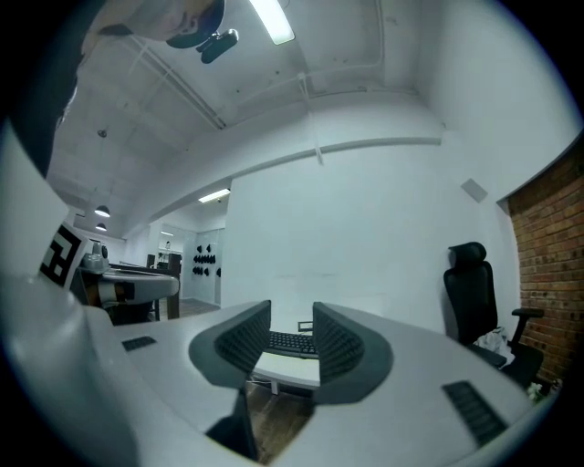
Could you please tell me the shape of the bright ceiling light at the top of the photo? A long, narrow rectangle
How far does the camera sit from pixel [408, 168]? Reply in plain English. The camera's distance to pixel [408, 168] comes out to 877 mm.
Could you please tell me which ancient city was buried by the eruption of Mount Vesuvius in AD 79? The Roman city of Pompeii was buried by the eruption of Mount Vesuvius in AD 79.
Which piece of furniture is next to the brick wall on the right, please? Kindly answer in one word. Chair
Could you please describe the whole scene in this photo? This is a wide fisheye view of a bright indoor room with white walls, a high ceiling and strip lights. Two dark, ridged gripper fingers reach forward in the lower middle, and part of a person wearing a cap is visible at the top left. A black office chair stands on the right near a brick wall, and there is more furniture in the background on the left.
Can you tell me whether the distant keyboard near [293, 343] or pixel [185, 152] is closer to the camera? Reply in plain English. Of the two, the distant keyboard near [293, 343] and pixel [185, 152], the one nearest the camera is the distant keyboard near [293, 343].
